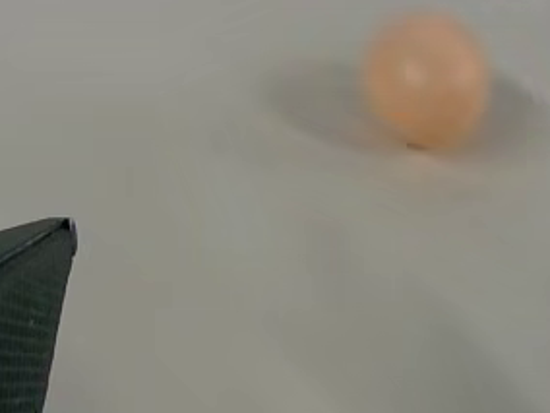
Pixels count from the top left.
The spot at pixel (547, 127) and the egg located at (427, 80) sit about six centimetres from each other.
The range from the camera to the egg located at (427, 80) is twenty-two centimetres.
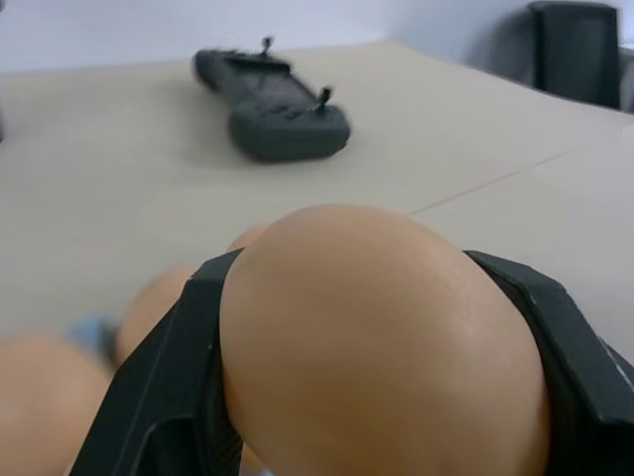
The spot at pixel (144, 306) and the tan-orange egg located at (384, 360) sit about fourteen centimetres from each other.
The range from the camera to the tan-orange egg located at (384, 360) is six centimetres.
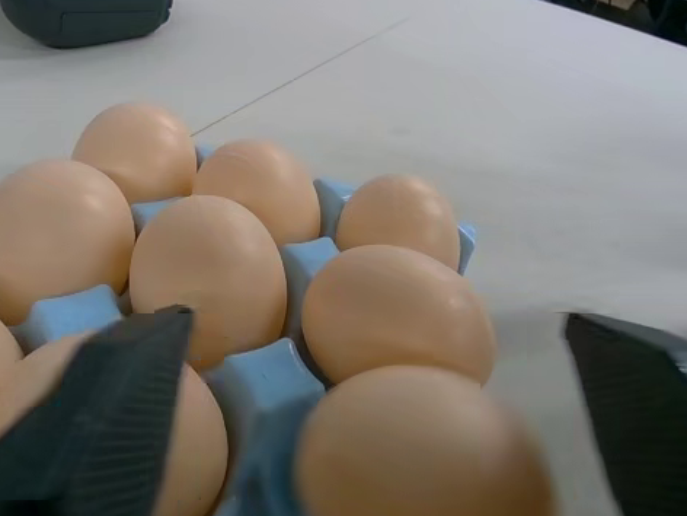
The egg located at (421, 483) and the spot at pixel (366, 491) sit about one centimetre from each other.
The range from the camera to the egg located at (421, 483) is eight centimetres.
